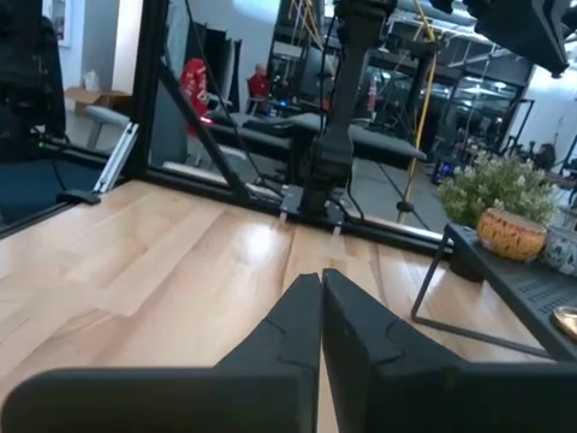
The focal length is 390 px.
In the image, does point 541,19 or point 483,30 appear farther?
point 483,30

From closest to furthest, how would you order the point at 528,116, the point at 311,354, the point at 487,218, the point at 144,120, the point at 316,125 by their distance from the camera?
the point at 311,354, the point at 487,218, the point at 144,120, the point at 316,125, the point at 528,116

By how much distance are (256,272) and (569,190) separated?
17.092ft

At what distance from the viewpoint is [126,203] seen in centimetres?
64.4

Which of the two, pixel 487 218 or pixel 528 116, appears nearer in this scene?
pixel 487 218

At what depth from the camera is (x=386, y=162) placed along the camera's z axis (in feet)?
4.14

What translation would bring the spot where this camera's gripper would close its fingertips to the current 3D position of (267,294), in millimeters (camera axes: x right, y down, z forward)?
(-36, 77, 375)

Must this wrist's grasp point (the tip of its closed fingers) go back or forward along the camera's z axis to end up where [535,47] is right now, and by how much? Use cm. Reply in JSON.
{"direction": "forward", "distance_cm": 23.4}

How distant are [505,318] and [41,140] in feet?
2.98

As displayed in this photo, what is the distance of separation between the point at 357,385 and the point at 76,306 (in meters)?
0.38

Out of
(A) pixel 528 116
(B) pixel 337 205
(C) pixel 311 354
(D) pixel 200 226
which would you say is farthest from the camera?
(A) pixel 528 116

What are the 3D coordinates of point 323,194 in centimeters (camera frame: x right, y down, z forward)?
(6.8, -4.3, 75.6)

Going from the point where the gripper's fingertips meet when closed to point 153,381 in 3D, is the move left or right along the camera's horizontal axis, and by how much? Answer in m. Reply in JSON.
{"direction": "left", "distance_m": 0.021}

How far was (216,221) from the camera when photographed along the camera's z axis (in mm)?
666

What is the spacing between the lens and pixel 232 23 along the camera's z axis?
434.0 centimetres

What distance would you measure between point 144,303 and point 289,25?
4367 mm

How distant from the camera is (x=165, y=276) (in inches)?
18.30

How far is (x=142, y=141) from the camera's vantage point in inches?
29.37

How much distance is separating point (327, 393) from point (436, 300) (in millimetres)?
309

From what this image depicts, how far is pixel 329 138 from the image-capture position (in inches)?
28.07

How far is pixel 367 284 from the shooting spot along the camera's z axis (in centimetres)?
57.9

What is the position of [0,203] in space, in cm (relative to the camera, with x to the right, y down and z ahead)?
(-90.4, -4.0, 120.3)

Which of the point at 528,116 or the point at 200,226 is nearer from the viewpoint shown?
the point at 200,226

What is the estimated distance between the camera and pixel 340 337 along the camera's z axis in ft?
0.27

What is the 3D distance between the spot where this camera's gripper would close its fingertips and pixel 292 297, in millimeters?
26

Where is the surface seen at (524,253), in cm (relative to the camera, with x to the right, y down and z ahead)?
(23.3, 3.6, 38.3)

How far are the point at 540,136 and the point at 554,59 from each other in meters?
5.29
